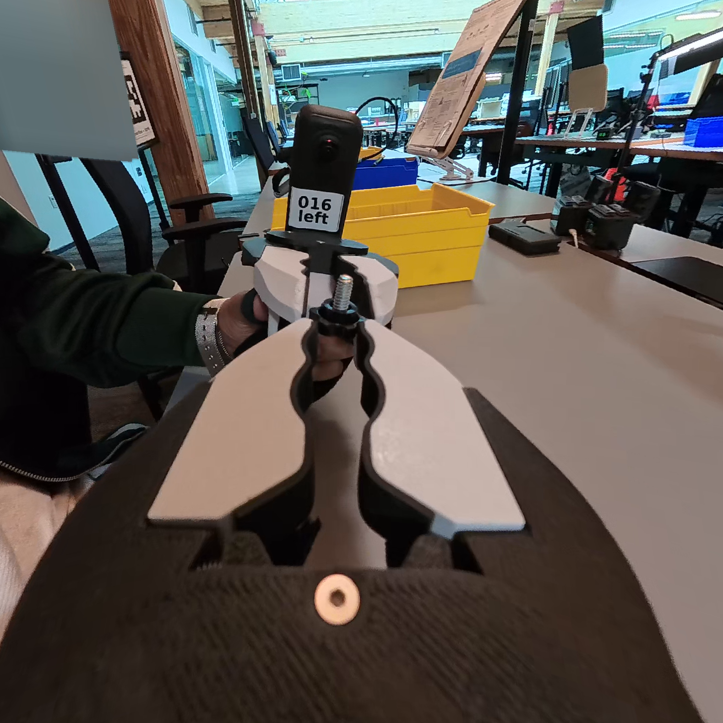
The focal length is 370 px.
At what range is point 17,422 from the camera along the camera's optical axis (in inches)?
11.00

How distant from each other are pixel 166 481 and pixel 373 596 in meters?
0.043

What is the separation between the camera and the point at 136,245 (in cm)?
97.9

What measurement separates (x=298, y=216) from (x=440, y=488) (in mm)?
246

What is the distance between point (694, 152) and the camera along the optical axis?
1589mm

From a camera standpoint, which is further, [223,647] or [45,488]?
[45,488]

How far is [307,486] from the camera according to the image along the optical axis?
0.247 ft

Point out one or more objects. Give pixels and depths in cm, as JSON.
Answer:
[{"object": "knob", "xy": [335, 318], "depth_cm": 13.8}]

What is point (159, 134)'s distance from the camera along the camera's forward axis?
59.40 inches

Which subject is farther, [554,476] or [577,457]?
[577,457]

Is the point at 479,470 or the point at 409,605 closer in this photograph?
the point at 409,605

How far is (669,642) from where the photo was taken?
0.176m

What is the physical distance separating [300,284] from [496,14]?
1.369 metres

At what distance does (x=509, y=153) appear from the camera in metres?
1.496

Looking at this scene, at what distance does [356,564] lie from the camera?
8.05 inches

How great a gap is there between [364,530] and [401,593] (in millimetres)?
181

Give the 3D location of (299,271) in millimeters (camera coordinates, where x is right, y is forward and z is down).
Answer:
(-31, 173, -43)

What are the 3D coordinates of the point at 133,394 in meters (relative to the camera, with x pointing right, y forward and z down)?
(-0.970, 1.507, 0.140)
